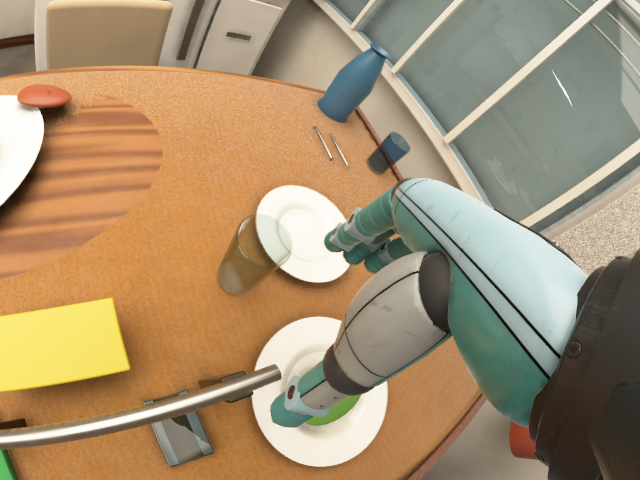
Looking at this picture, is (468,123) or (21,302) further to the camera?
(468,123)

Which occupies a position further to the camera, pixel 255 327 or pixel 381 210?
pixel 255 327

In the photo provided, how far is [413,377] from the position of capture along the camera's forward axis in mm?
510

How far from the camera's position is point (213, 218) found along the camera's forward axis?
0.45 m

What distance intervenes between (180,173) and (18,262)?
1.020ft

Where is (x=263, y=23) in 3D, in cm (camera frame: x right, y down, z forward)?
(-27.8, -106.4, 113.1)

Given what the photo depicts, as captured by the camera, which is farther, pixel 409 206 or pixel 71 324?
pixel 71 324

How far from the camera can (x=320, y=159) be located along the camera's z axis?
0.67 m

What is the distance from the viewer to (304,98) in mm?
772

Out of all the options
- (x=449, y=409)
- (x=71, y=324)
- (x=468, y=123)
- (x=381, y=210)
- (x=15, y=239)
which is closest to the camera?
(x=381, y=210)

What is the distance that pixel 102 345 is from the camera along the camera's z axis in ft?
0.77

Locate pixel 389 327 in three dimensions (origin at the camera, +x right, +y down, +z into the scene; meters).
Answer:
(0.022, 0.028, 0.087)

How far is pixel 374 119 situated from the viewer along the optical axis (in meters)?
1.09

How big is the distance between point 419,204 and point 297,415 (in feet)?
0.40

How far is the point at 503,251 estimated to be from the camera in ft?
0.22

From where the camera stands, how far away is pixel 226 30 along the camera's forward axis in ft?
3.57

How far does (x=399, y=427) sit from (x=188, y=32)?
1562mm

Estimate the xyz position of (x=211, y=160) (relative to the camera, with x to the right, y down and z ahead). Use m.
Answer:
(-0.203, -0.149, 0.503)

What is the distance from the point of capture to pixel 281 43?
4.999ft

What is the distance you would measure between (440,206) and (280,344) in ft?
1.16

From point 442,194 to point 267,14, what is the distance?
1486mm

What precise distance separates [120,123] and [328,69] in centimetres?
110.5

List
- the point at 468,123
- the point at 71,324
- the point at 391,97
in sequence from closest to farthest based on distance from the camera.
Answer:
the point at 71,324, the point at 468,123, the point at 391,97
